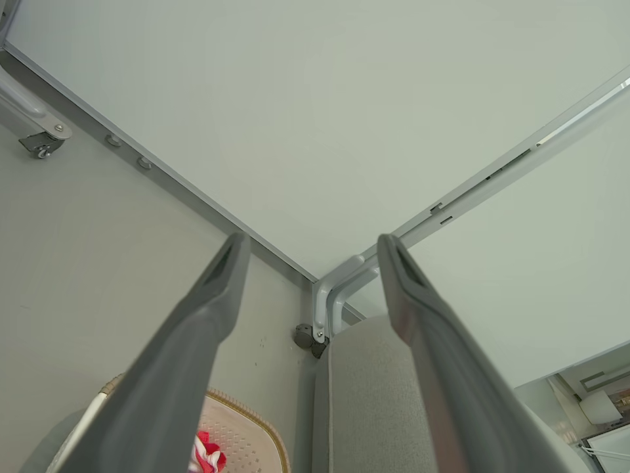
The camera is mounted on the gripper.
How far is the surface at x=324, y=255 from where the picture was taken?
about 940 millimeters
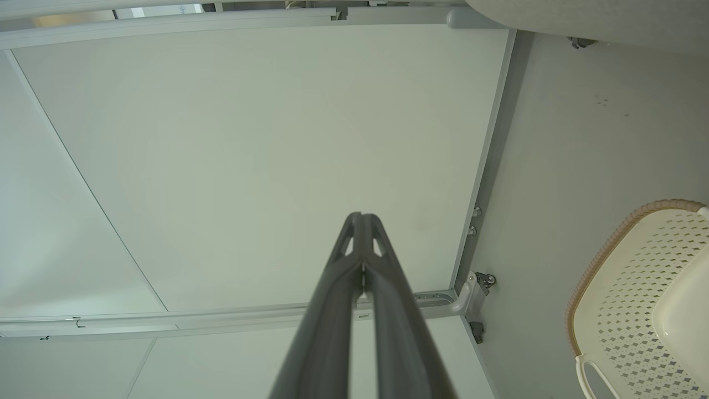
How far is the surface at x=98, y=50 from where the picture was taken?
about 600 millimeters
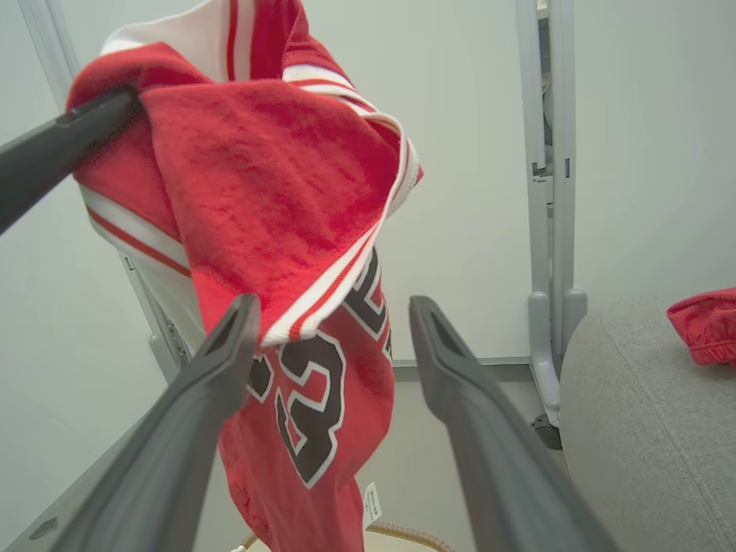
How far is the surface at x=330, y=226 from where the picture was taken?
about 144 millimeters
